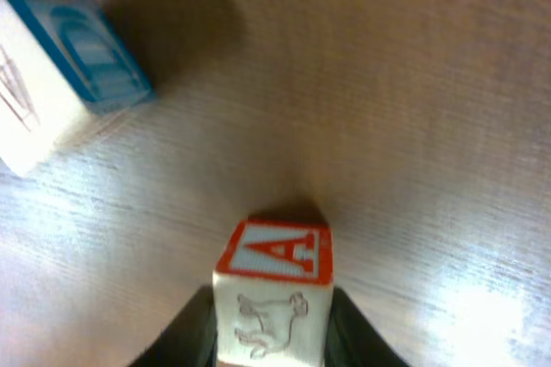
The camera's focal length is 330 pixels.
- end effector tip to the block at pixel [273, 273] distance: 2.0 cm
